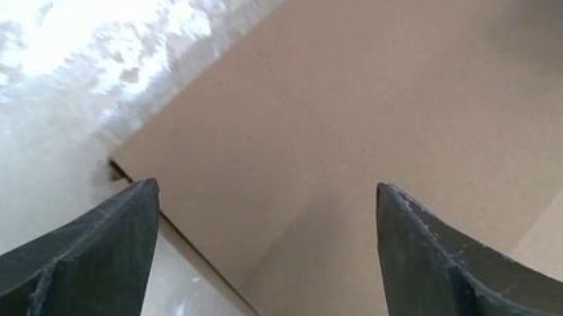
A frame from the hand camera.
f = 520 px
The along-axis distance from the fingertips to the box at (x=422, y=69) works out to 7 centimetres.
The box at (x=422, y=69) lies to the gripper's right.
